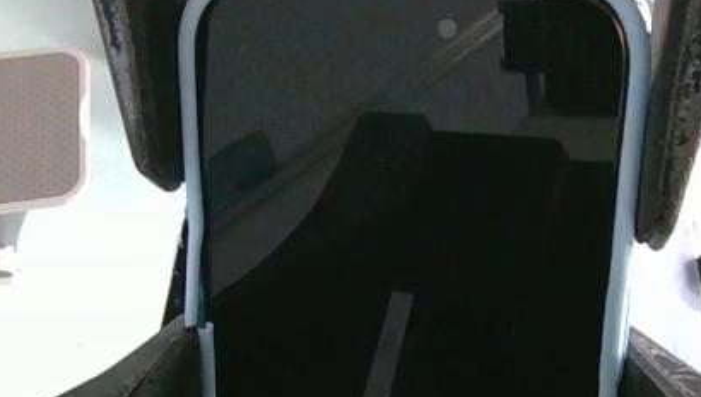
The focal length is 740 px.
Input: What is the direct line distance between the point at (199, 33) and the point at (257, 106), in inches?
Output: 0.6
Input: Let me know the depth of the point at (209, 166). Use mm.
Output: 121
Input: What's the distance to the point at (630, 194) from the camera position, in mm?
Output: 104
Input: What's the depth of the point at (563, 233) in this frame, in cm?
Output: 10.7
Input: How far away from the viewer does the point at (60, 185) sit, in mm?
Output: 261
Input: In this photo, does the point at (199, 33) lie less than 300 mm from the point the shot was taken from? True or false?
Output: True
